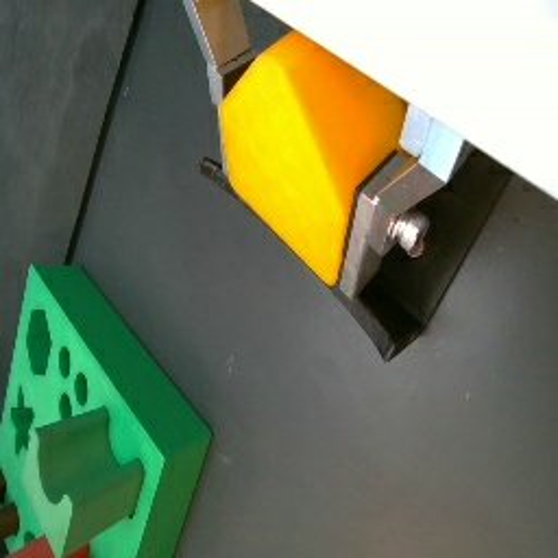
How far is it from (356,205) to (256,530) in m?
0.215

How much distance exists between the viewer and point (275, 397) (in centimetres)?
24.4

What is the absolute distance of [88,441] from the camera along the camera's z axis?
10.02 inches

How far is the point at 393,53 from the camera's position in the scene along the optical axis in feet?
0.241

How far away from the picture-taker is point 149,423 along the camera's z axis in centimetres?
25.2

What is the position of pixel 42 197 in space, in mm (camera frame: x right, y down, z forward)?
(-245, -67, 361)

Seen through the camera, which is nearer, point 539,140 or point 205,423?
point 539,140

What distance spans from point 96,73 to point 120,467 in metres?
0.276

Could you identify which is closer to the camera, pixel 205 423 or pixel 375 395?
pixel 375 395

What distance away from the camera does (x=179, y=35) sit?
0.980 ft

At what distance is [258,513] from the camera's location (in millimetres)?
252

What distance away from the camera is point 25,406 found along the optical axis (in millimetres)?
348

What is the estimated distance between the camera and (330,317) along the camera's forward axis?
0.222 m

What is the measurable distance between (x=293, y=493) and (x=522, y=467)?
13.6 cm

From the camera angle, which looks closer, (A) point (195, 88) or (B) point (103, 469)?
(B) point (103, 469)

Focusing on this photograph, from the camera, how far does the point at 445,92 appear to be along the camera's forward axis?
2.70 inches

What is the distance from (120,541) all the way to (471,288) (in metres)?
0.279

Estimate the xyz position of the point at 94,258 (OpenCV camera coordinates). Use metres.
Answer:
(-0.192, -0.019, 0.368)

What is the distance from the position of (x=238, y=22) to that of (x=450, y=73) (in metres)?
0.103

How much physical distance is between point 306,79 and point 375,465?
0.172 meters

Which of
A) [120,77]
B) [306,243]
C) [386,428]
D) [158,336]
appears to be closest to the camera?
[306,243]

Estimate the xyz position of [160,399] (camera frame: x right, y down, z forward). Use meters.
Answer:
(-0.091, 0.072, 0.276)

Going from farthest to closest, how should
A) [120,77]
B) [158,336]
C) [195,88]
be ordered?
1. [120,77]
2. [158,336]
3. [195,88]
